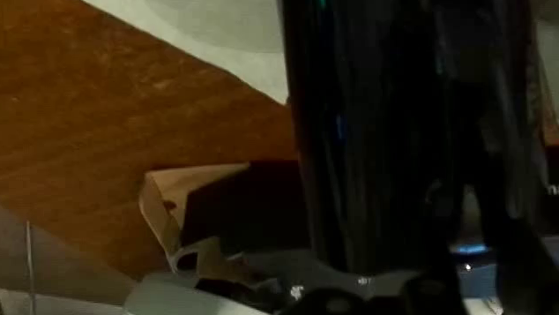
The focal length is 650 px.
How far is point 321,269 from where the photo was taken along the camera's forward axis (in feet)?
1.245

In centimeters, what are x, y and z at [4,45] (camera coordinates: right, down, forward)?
(-13.1, -5.3, 33.2)

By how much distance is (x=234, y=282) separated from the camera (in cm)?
43.3

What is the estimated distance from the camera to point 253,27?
31.4 cm

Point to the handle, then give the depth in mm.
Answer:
(462, 38), 146 mm

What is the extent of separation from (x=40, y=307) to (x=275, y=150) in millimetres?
2164

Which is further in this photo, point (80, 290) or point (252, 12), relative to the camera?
point (80, 290)

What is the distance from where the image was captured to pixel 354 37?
0.152 metres

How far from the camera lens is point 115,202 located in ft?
1.481

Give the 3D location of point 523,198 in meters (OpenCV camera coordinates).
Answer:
(0.060, 0.010, 0.153)

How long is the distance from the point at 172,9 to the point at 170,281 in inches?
9.15

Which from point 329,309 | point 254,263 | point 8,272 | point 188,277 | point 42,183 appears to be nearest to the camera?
point 329,309

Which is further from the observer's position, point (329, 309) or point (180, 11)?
point (180, 11)

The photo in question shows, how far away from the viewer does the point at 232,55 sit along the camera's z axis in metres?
0.330

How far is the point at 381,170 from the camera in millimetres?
155

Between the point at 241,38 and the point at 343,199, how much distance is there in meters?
0.175

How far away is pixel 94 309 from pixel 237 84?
220.5 cm

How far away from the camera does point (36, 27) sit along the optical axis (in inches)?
12.66
